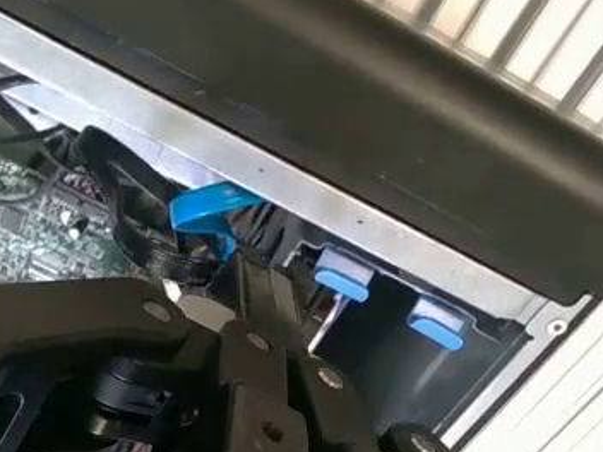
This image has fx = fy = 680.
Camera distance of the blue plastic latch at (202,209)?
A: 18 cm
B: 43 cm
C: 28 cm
A
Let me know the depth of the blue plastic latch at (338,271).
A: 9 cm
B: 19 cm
B
